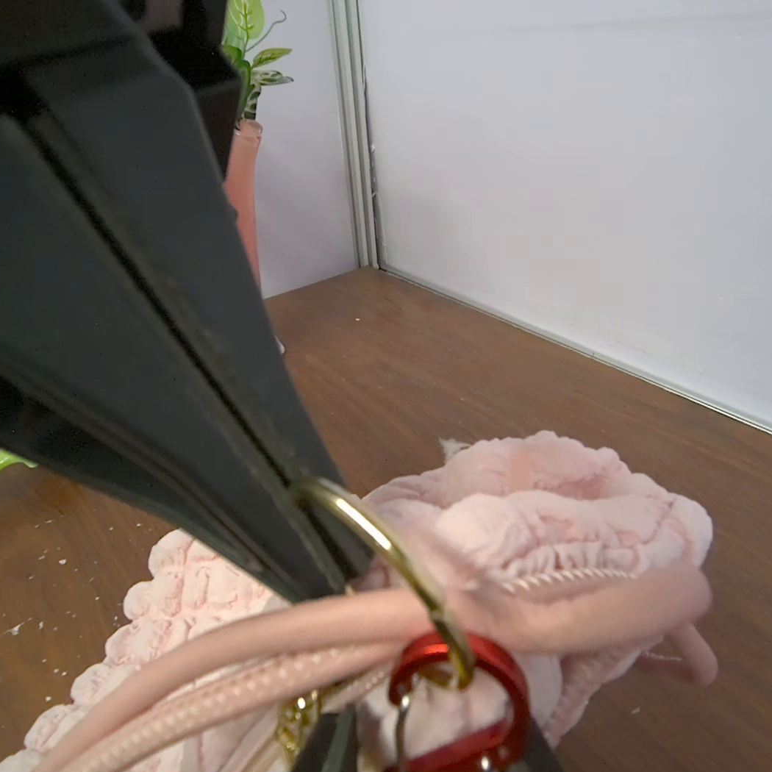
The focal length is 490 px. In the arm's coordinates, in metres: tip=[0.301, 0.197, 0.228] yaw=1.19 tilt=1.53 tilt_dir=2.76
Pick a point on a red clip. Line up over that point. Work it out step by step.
Red clip: at (484, 751)
Spot straight below the gripper: (406, 724)
Error right in the picture ≈ 0.014 m
Error up in the picture ≈ -0.010 m
Picture right, in the arm's axes = (cos(yaw), sin(yaw)) = (cos(1.19), sin(1.19)) = (0.372, 0.928)
Picture up, in the arm's axes = (-sin(yaw), cos(yaw)) = (-0.928, 0.372)
Move = error right × picture right + error up × picture up = 0.014 × (0.372, 0.928) + (-0.010) × (-0.928, 0.372) = (0.014, 0.009) m
New position = tip + move = (0.301, 0.197) + (0.014, 0.009) = (0.315, 0.206) m
Length of the move = √(0.014² + 0.009²) = 0.017 m
Already lined up (within 0.02 m)? 0.017 < 0.02, so yes
